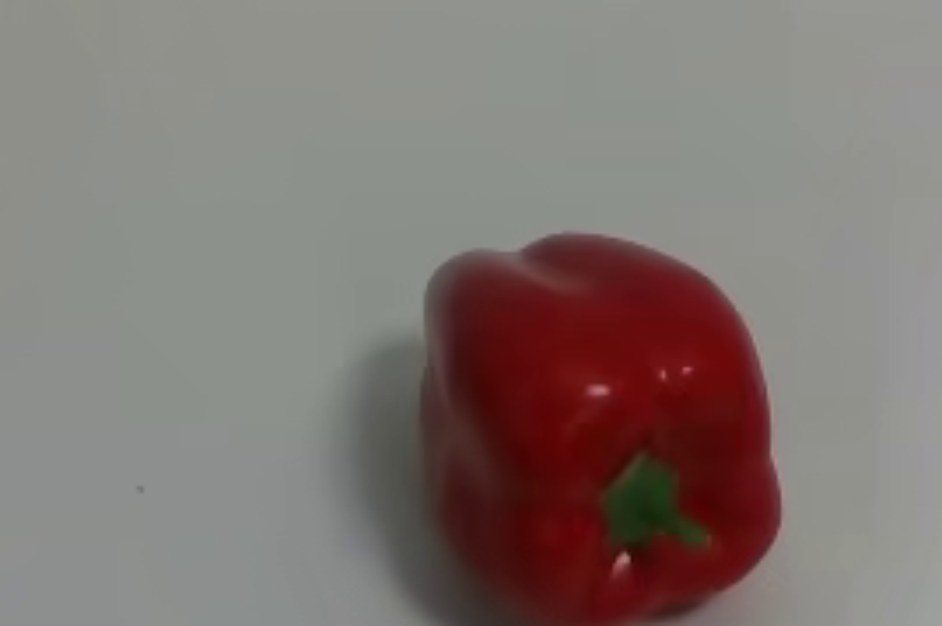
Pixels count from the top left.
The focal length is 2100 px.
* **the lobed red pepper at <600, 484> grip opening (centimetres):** 7.3
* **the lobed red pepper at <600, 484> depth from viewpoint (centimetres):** 42.0
